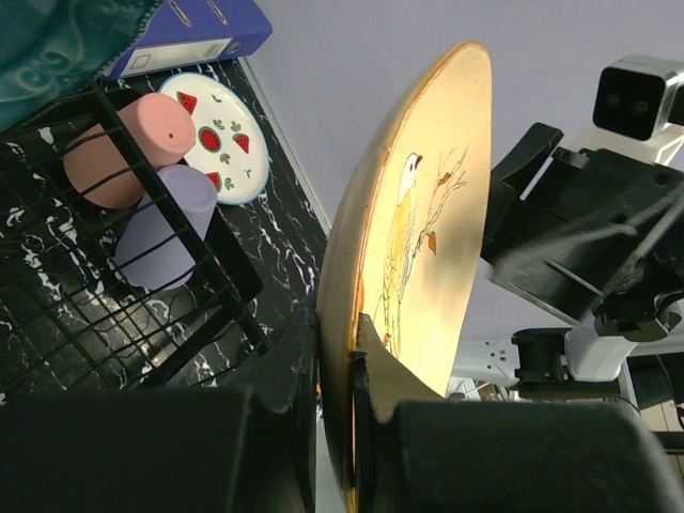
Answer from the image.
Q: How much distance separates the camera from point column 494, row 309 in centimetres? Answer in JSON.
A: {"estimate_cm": 84.3}
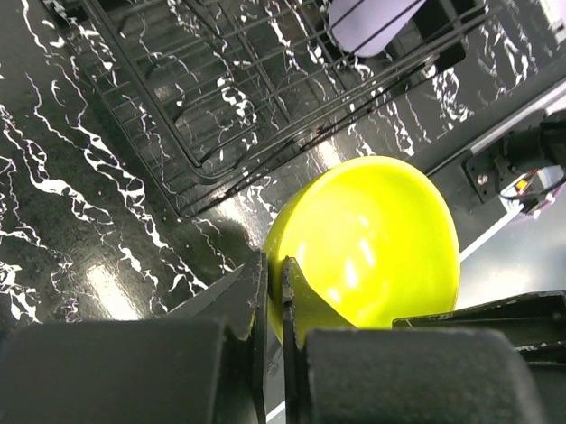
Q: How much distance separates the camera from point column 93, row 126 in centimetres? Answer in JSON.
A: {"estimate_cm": 37.0}
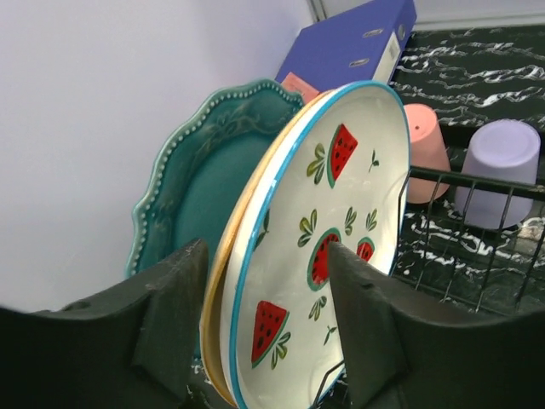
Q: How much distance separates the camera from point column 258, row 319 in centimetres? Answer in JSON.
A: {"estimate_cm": 16.5}
